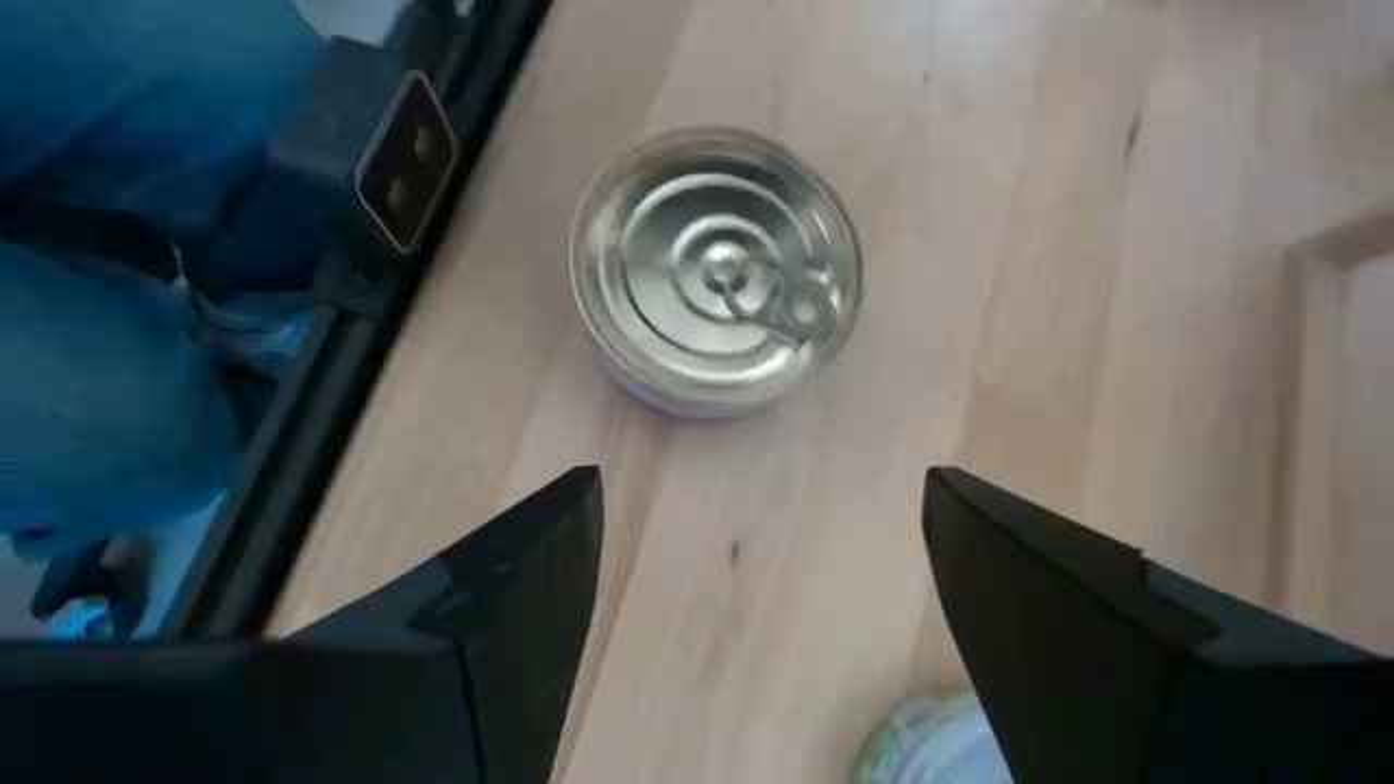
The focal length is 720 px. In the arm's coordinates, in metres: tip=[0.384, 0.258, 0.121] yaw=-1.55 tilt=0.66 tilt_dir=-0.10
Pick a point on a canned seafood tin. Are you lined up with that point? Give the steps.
Canned seafood tin: at (713, 236)
Where the gripper would land if lowered straight down: (694, 566)
Offset right in the picture: about 0.001 m
Offset up in the picture: about 0.092 m
Picture right, in the arm's axes = (cos(yaw), sin(yaw)) = (cos(-1.55), sin(-1.55)) = (0.021, -1.000)
Picture up, in the arm's axes = (-sin(yaw), cos(yaw)) = (1.000, 0.021)
Move = offset right * picture right + offset up * picture up = 0.001 * (0.021, -1.000) + 0.092 * (1.000, 0.021) = (0.092, 0.001) m
Goal = tip + move = (0.384, 0.258) + (0.092, 0.001) = (0.476, 0.259) m
Length of the move = sqrt(0.092^2 + 0.001^2) = 0.092 m
Lined up (within 0.02 m)? 0.092 >= 0.02, so no
